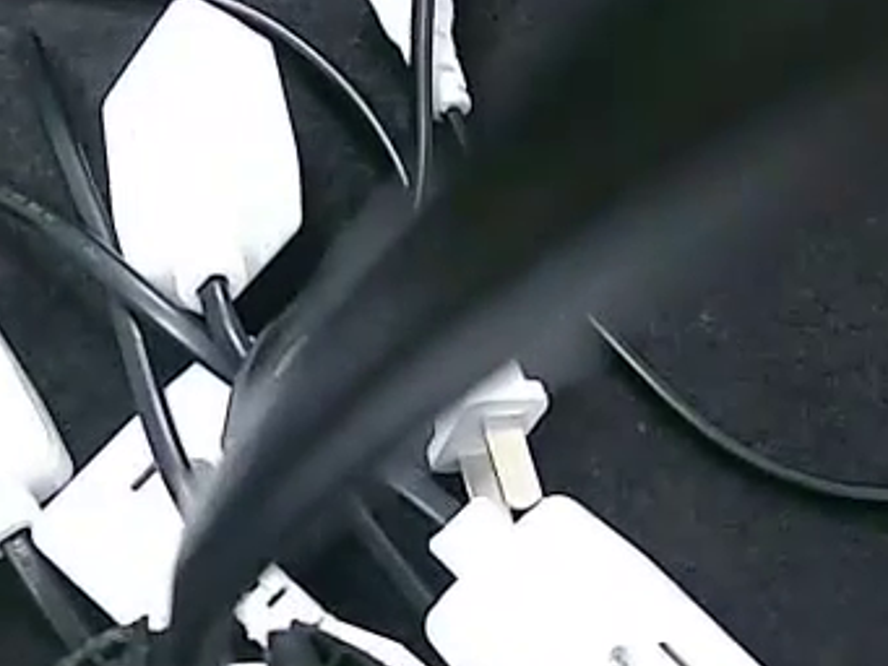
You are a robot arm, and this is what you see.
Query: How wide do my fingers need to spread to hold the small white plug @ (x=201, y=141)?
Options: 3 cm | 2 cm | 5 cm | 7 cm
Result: 3 cm
